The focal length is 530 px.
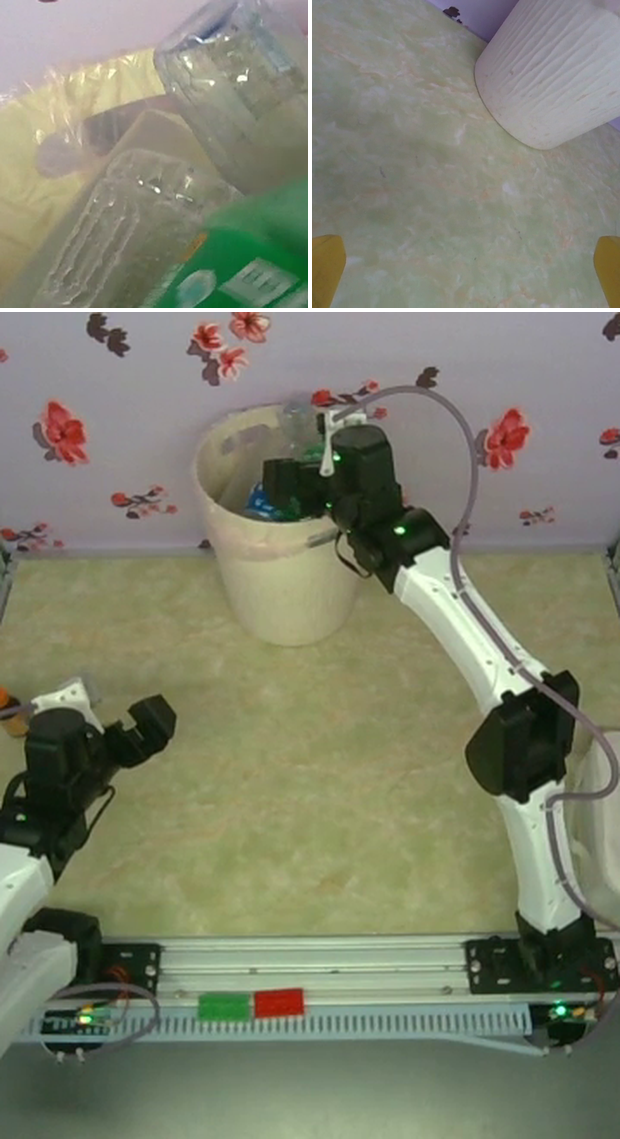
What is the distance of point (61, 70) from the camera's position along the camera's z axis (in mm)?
334

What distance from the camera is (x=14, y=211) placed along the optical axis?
25.0 centimetres

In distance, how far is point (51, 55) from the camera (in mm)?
329

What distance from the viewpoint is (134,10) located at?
290 mm

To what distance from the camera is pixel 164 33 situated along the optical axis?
29.4cm

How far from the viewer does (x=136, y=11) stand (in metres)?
0.291

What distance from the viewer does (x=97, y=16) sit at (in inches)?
11.83

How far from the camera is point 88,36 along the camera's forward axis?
31.1cm
